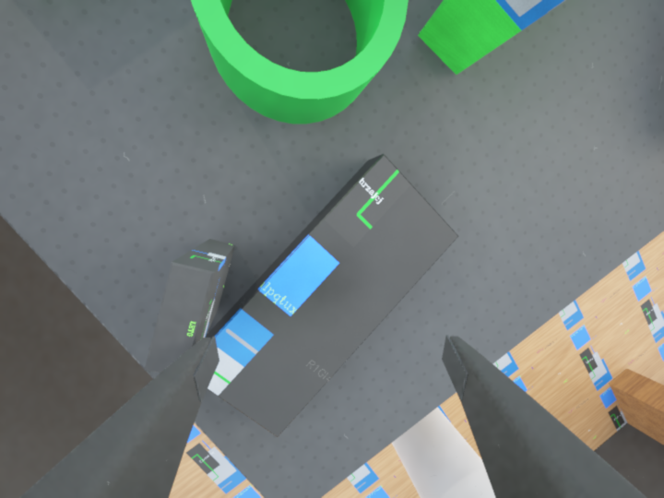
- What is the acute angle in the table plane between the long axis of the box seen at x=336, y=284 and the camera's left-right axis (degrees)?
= 46
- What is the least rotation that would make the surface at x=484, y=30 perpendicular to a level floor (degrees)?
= 0
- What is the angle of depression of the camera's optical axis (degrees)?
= 76
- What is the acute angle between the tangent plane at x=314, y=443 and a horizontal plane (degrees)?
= 0
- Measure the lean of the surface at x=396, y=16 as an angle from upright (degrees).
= 90
